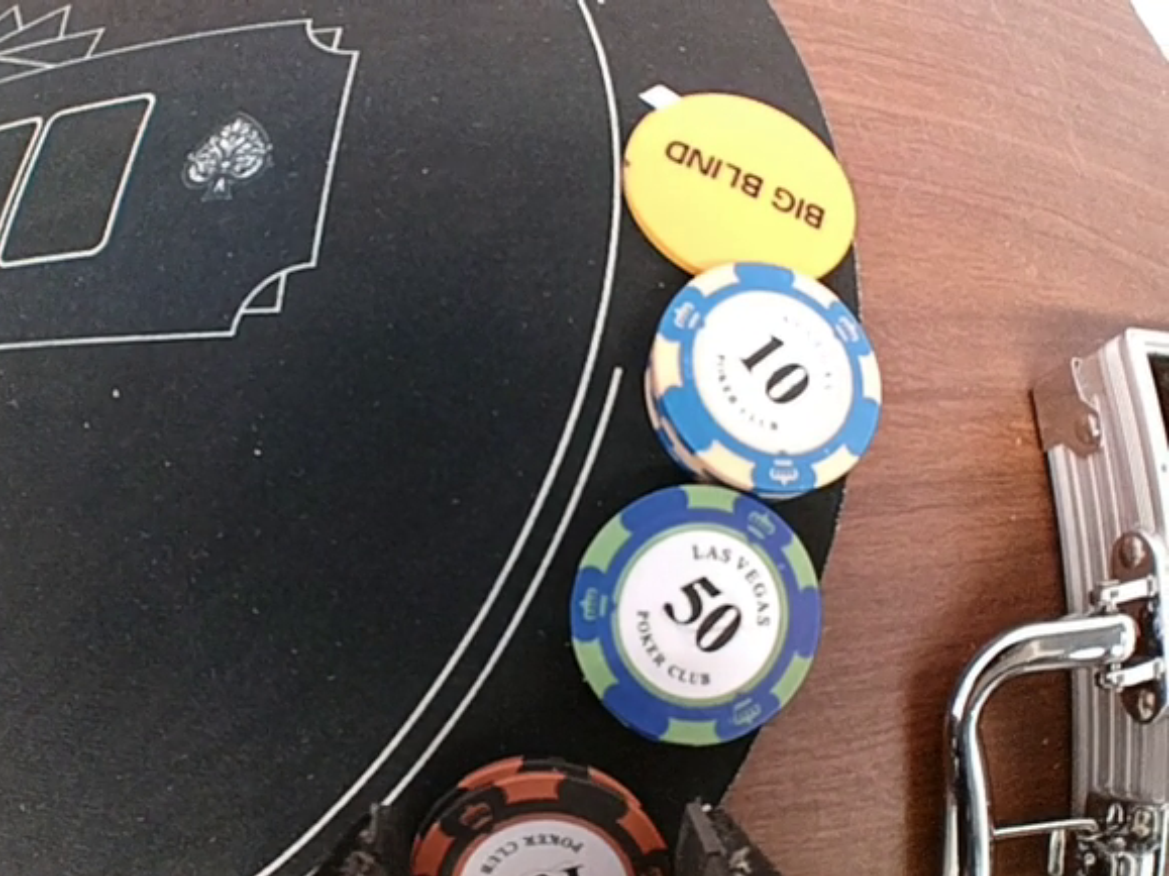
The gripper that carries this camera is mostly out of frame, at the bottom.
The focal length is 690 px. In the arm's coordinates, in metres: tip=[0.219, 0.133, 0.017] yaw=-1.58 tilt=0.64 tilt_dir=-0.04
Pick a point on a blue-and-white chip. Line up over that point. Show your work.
Blue-and-white chip: pixel (695, 594)
Going straight down, the gripper lands at: (544, 845)
Gap right in the picture ≈ 0.023 m
Gap up in the picture ≈ 0.038 m
Picture right, in the arm's axes = (cos(yaw), sin(yaw)) = (cos(-1.58), sin(-1.58)) = (-0.009, -1.000)
Picture up, in the arm's axes = (-sin(yaw), cos(yaw)) = (1.000, -0.009)
Move = gap right · picture right + gap up · picture up = 0.023 · (-0.009, -1.000) + 0.038 · (1.000, -0.009) = (0.038, -0.023) m
New position = tip + move = (0.219, 0.133) + (0.038, -0.023) = (0.257, 0.110) m
Distance to move = √(0.038² + (-0.023)²) = 0.044 m
Already lined up (within 0.02 m)? 0.044 ≥ 0.02, so no
